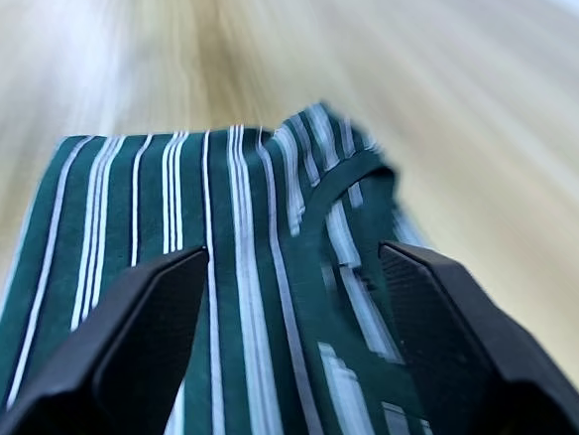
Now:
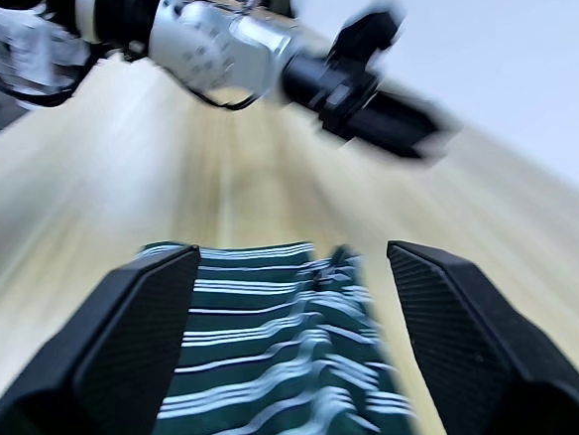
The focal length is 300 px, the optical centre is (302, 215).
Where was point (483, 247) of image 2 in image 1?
[510, 140]
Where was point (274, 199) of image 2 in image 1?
[196, 117]
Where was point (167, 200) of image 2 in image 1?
[25, 148]
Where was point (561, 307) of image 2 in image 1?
out of view
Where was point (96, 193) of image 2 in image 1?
out of view
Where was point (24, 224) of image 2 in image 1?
out of view
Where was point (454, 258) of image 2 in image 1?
on the gripper
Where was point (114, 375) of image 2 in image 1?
on the gripper
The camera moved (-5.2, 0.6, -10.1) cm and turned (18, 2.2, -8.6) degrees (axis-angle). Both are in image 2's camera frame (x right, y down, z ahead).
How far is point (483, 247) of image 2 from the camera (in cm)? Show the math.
In image 1: (510, 140)
Lens distortion: small
Corrected for the turn = (510, 140) rotated by (-18, -2.2, 8.6) degrees = (493, 266)
Shift in y = 266 - 247 = 19 px
Pixels from centre = 266 - 215 = 51 px
Depth = (focal length · move down - pixels from centre · move ahead) / shift = (300 · 0.6 - 51 · (-10.1)) / 19 = (180 - (-515.1)) / 19 = 695.1 / 19 = 36.6 cm
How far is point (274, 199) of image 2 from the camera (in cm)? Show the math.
In image 1: (196, 117)
Lens distortion: small
Corrected for the turn = (196, 117) rotated by (-18, -2.2, 8.6) degrees = (198, 199)
Shift in x = 198 - 274 = -76 px
Pixels from centre = 198 - 302 = -104 px
Depth = (focal length · move right - pixels from centre · move ahead) / shift = (300 · (-5.2) - (-104) · (-10.1)) / (-76) = (-1560 - 1050.4) / (-76) = -2610.4 / (-76) = 34.3 cm
